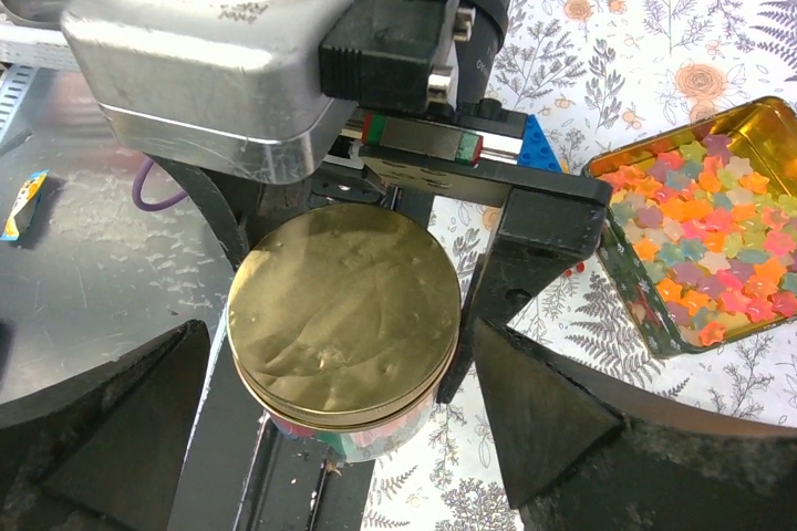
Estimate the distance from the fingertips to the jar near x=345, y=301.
18 mm
